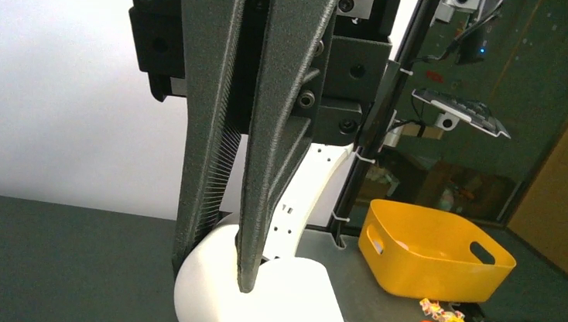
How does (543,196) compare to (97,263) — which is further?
(543,196)

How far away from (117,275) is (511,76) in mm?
3264

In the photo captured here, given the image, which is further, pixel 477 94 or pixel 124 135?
pixel 477 94

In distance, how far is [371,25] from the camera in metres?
0.132

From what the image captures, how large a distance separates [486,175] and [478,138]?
0.449 m

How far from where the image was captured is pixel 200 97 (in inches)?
3.75

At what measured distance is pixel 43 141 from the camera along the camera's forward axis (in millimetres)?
608

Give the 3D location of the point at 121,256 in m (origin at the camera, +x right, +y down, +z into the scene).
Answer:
(-0.270, 0.159, 0.569)

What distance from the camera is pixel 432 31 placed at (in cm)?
65.9

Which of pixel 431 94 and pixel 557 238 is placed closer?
pixel 431 94

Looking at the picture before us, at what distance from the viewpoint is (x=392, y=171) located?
2.980 m

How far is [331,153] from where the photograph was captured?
17.84 inches

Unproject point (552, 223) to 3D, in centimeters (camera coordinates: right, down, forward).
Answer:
(254.5, 59.0, 309.1)

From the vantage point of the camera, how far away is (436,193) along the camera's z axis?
318.7 cm

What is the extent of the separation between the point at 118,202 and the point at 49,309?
25.2 centimetres

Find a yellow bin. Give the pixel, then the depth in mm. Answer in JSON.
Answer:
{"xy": [435, 248], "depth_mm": 860}

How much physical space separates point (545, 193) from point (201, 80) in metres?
4.060

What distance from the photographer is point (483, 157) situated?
10.160ft

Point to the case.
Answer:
(288, 306)
